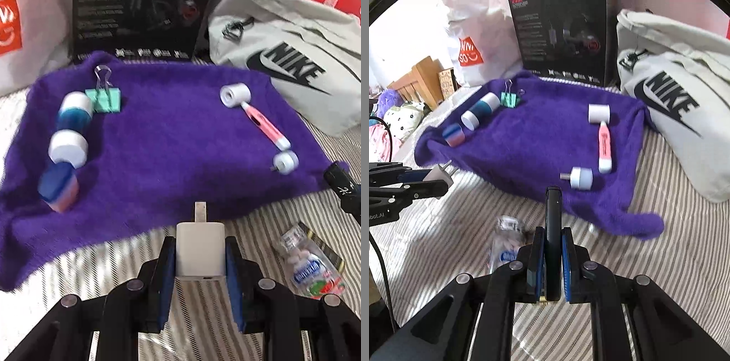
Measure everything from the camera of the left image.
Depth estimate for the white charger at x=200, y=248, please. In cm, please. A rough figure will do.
Roughly 10 cm from the viewpoint.
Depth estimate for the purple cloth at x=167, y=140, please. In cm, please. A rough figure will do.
Roughly 23 cm from the viewpoint.
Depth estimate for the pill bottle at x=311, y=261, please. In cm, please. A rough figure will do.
Roughly 16 cm from the viewpoint.
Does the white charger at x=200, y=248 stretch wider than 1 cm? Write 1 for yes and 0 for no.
1
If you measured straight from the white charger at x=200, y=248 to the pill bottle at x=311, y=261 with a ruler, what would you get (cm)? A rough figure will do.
Roughly 12 cm in a straight line.
